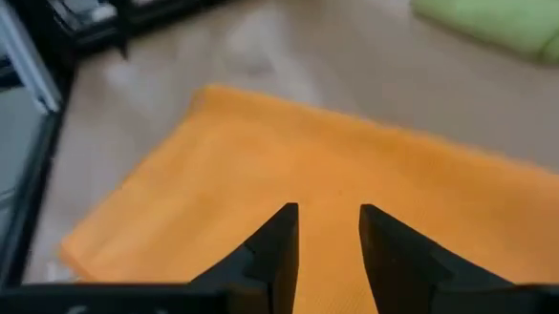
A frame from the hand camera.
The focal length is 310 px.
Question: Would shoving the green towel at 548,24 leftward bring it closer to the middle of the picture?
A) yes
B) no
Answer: A) yes

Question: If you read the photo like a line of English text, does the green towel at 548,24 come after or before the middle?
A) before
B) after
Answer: B) after

